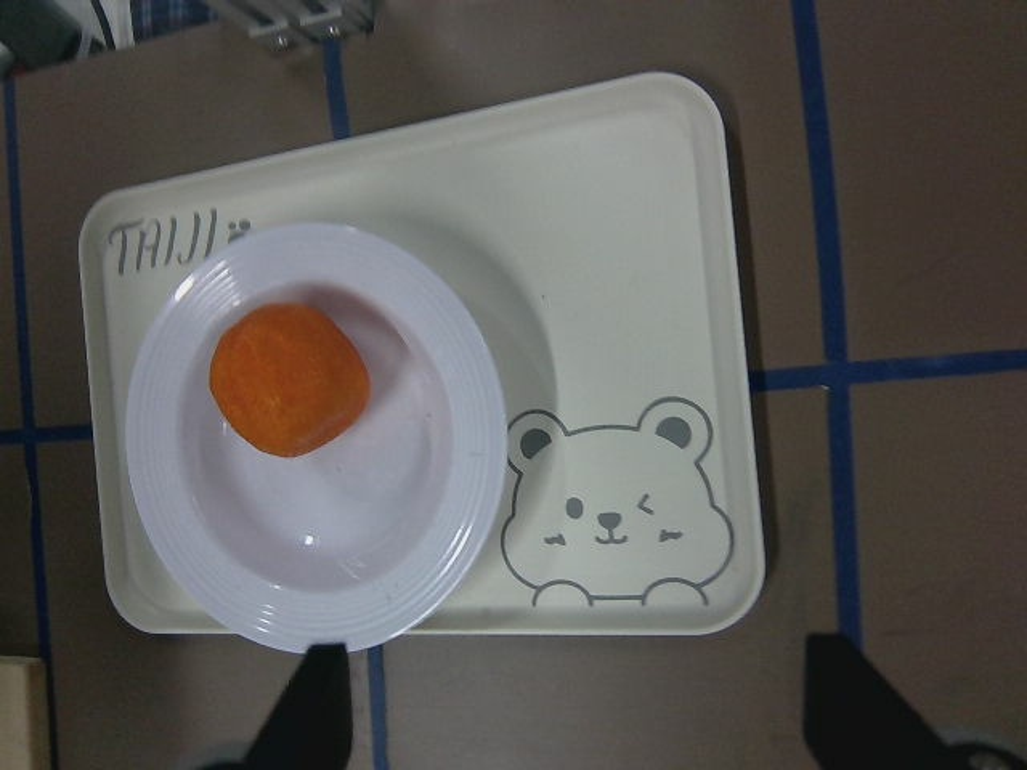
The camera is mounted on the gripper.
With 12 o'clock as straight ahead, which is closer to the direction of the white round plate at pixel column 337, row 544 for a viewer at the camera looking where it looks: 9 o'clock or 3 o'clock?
9 o'clock.
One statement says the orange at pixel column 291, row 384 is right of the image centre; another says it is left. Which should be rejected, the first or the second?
The first.
